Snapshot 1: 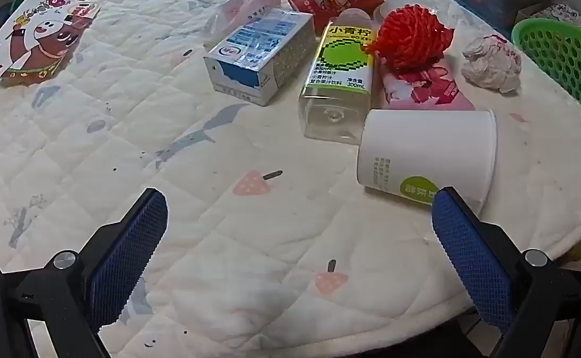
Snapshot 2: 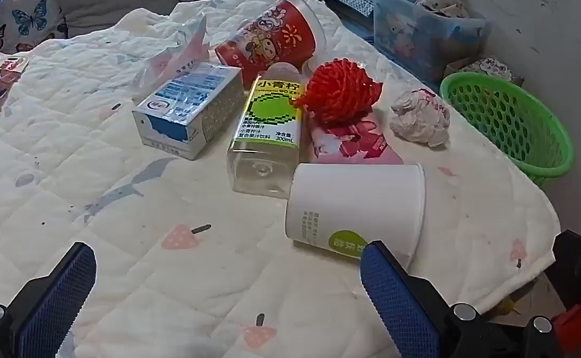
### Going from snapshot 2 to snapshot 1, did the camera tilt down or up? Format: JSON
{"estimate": "down"}

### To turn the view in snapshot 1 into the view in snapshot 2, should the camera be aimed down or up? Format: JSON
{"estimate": "up"}

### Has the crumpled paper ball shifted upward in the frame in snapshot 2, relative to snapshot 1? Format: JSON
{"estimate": "no"}

